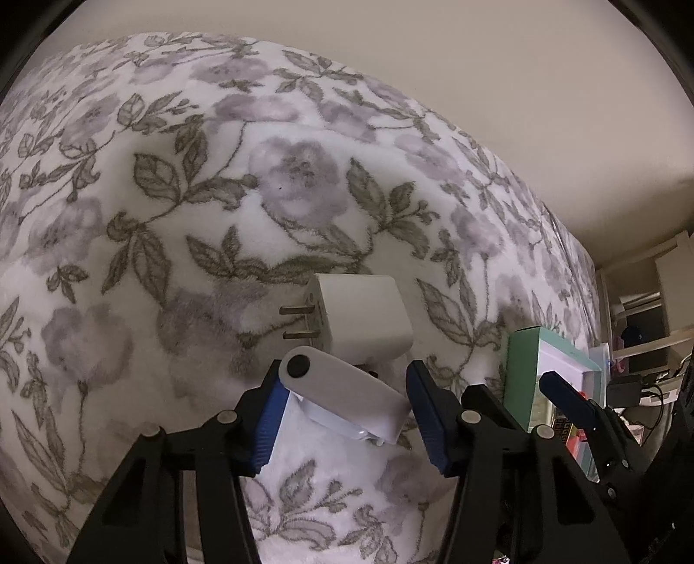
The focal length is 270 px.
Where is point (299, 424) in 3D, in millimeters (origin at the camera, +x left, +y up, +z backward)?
(23, -63, -120)

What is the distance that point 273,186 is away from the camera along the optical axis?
146mm

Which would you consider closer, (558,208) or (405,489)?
(405,489)

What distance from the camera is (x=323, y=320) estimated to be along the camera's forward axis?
11.0 cm

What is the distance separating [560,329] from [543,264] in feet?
0.263

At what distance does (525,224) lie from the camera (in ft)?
0.836

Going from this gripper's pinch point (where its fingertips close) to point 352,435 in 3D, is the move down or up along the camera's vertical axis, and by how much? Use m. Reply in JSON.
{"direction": "down", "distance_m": 0.037}

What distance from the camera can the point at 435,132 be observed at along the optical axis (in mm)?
229

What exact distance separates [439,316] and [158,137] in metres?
0.228

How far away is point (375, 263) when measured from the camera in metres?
0.159

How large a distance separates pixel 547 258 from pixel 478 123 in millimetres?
191

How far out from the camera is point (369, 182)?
17.4cm

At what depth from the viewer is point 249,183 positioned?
141mm

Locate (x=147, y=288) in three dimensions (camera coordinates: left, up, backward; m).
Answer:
(0.100, 0.005, -0.107)

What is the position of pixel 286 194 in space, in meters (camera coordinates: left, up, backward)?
(0.036, 0.062, -0.148)

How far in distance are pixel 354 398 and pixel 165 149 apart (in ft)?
0.596

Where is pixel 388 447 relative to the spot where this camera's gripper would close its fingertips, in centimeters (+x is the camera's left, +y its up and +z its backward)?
(-2.5, -5.0, -0.3)

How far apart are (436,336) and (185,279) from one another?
0.491 feet

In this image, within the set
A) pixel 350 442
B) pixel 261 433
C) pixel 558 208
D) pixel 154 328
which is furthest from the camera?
pixel 558 208

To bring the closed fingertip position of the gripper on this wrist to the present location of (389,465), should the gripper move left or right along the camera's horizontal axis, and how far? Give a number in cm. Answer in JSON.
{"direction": "right", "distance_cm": 2.5}

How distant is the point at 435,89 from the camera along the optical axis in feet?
0.748

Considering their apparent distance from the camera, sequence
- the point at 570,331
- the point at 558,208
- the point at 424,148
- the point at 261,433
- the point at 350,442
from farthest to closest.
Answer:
the point at 558,208 > the point at 570,331 > the point at 424,148 > the point at 350,442 > the point at 261,433

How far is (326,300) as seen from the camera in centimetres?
11.1

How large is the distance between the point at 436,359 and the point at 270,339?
4.01 inches

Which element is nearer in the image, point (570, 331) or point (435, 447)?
point (435, 447)

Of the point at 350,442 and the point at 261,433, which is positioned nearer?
the point at 261,433

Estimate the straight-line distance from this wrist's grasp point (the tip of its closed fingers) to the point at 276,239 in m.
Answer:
0.077
